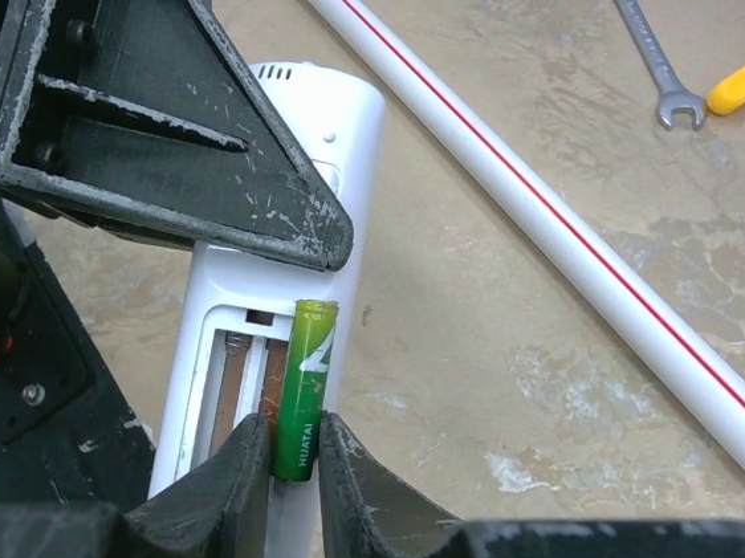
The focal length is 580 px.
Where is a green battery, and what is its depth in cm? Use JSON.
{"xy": [306, 385], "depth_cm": 13.7}
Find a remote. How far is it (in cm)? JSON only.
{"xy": [350, 146], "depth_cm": 14.7}
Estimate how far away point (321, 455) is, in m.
0.12
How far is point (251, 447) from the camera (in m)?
0.11
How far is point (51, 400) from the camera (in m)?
0.35
